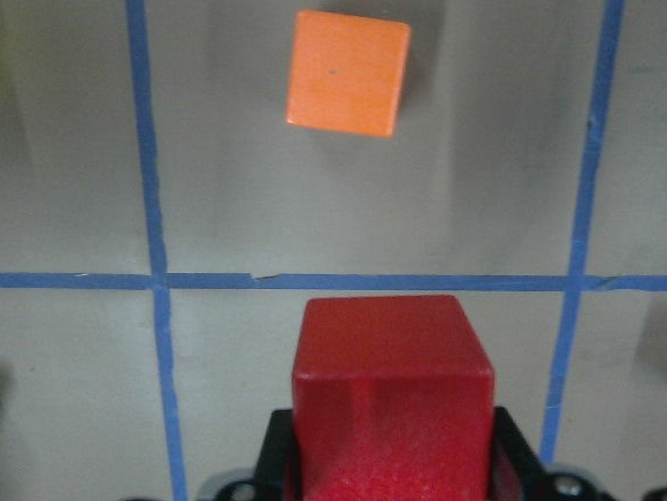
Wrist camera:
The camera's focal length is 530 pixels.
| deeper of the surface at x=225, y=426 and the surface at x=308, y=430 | The surface at x=225, y=426 |
